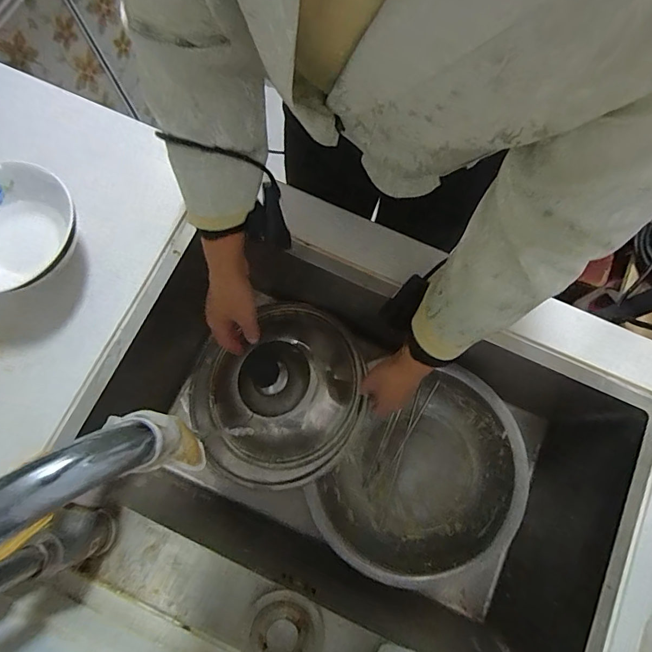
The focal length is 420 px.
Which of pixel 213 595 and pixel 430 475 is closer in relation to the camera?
pixel 213 595

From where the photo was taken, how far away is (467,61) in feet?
0.790

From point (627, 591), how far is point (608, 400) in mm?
232

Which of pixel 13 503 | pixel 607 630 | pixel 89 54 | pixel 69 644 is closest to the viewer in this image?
pixel 13 503

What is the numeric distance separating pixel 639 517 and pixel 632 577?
0.214 ft

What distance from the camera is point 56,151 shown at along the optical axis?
1.929ft

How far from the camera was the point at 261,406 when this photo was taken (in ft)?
2.043

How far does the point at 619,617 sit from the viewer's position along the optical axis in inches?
17.40

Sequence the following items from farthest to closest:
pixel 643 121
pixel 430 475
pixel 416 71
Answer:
pixel 430 475 → pixel 416 71 → pixel 643 121

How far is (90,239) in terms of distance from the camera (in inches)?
21.22

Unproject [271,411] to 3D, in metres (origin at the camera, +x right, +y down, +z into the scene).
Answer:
(-0.080, 0.126, 0.617)

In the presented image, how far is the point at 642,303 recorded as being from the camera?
739 millimetres

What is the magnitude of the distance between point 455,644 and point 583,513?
0.780 feet

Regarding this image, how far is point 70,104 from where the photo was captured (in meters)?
0.601

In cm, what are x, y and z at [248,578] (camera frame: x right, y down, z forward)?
(-8.4, 27.6, 45.7)

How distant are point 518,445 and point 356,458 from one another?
24.7 cm

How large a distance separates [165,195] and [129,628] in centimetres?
49.9

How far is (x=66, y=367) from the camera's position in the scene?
1.653ft

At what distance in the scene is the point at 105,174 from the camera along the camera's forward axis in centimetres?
57.1

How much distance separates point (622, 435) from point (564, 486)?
116 mm

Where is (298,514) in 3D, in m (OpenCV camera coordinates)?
(-0.042, 0.292, 0.649)

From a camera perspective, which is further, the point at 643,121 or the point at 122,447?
the point at 643,121

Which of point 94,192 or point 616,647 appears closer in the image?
point 616,647
